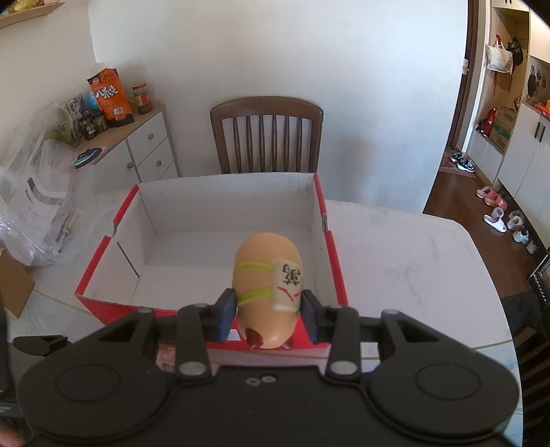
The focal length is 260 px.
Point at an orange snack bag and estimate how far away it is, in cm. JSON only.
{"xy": [107, 89], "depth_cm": 74.4}
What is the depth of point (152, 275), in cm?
37.1
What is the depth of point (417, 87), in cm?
77.7
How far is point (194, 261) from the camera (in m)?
0.389
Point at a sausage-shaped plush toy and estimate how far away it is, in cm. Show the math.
Position in the image: (268, 275)
Opposite edges: (235, 290), (301, 290)
Apparent size = 301 - 235 = 66 px
True size ≈ 3.6 cm
Distance = focal length * true size / apparent size = 260 * 3.6 / 66 = 14.2 cm
